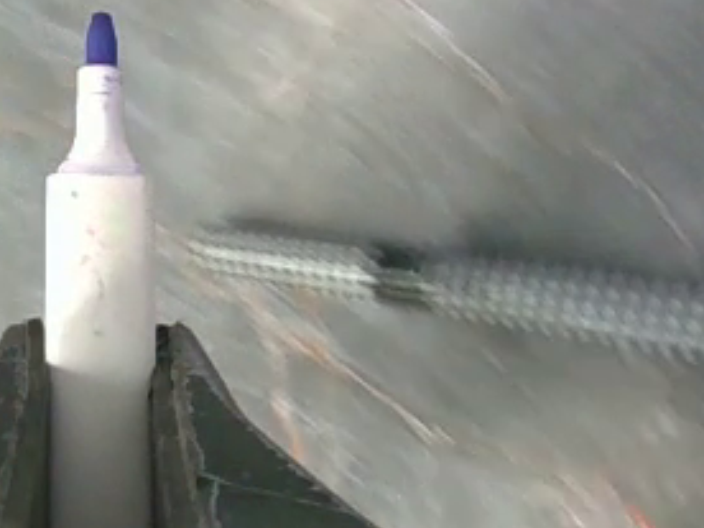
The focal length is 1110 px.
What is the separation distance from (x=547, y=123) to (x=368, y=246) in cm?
3.7

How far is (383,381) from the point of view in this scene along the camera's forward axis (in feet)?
0.67

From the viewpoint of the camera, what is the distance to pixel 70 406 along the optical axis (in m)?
0.12

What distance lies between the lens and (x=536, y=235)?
186mm

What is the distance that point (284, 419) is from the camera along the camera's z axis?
21.3 cm

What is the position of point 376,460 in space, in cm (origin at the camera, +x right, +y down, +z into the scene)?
(0.3, 3.6, 20.7)

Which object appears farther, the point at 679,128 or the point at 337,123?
the point at 337,123

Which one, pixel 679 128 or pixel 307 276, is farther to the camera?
pixel 307 276

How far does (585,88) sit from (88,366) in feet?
0.31

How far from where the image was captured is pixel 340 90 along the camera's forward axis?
19.5 cm

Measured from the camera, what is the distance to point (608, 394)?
188 millimetres

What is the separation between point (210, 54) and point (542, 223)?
0.07 meters

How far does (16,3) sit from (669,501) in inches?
5.97

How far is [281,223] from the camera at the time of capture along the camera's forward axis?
205 millimetres

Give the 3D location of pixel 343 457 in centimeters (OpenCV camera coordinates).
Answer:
(-0.3, 3.6, 21.0)

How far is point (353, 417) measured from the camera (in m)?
0.21

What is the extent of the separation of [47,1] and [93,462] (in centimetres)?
12.8

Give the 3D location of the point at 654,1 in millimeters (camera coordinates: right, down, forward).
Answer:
(43, -39, 172)

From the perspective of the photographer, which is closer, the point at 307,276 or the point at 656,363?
the point at 656,363

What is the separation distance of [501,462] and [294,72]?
7.6 centimetres

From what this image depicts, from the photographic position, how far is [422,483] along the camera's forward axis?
0.671 feet
